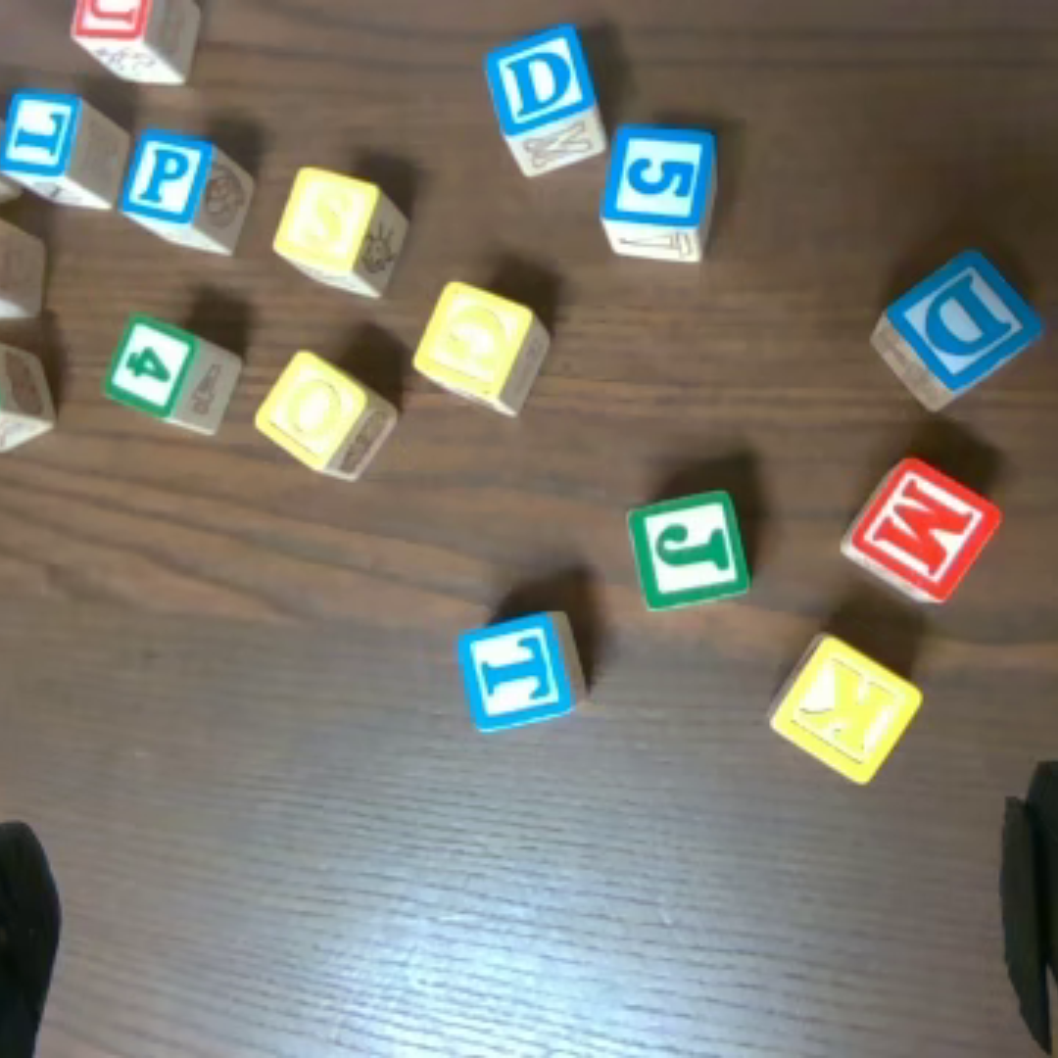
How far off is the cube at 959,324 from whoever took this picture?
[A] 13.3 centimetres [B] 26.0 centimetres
B

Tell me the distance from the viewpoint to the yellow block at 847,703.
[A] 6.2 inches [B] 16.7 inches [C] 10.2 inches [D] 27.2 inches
C

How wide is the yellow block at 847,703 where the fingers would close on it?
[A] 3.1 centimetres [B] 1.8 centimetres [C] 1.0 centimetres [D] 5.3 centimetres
A

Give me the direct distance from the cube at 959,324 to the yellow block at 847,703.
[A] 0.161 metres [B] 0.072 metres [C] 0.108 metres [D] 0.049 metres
C

